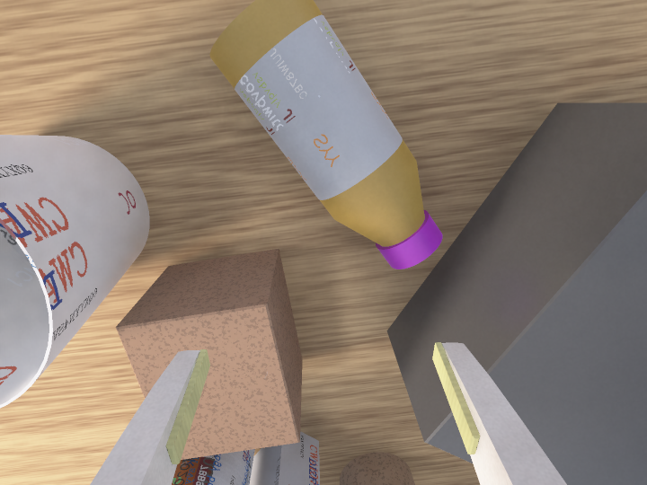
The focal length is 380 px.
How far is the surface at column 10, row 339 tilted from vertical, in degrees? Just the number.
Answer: 5
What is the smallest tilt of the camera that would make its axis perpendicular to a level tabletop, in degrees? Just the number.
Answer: 20
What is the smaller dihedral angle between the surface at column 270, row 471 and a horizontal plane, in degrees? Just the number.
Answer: 90
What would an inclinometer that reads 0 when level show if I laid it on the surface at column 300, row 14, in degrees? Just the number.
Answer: 39
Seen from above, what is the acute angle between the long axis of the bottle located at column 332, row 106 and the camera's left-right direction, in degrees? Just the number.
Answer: 54
